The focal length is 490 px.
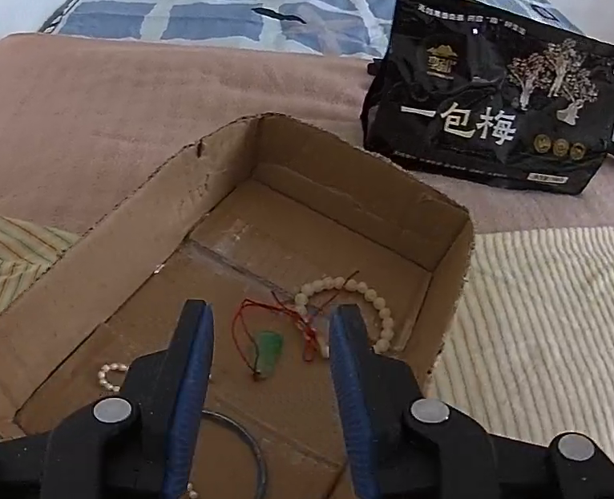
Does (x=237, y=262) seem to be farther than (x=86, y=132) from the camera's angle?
No

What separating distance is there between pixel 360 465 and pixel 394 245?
0.277 metres

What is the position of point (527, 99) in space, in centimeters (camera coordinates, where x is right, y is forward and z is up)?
(19.7, 39.2, 12.6)

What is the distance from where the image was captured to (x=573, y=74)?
14.86 inches

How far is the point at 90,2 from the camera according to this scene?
23.80 inches

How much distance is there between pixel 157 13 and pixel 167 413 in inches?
25.15

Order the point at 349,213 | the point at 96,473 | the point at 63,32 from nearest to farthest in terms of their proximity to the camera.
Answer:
the point at 96,473 → the point at 349,213 → the point at 63,32

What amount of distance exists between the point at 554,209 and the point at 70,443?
0.452 metres

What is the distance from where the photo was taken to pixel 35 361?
0.715ft

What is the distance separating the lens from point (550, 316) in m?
0.335

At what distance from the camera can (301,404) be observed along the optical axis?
0.851ft

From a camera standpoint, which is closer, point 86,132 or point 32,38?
point 86,132

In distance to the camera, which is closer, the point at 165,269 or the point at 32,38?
the point at 165,269

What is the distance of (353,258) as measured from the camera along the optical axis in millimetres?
335

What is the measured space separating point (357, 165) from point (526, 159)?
188 mm

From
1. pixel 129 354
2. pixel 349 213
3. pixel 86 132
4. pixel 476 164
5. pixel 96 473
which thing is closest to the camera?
pixel 96 473

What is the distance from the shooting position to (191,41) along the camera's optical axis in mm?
537

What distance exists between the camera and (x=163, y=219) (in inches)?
11.29

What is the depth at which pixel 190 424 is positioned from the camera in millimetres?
83

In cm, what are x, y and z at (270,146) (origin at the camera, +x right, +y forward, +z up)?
(-2.6, 34.5, 7.3)

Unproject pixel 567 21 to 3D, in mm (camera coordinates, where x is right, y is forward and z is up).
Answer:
(619, 943, 504)

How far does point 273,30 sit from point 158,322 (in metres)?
0.446

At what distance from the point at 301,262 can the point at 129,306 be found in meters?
0.113
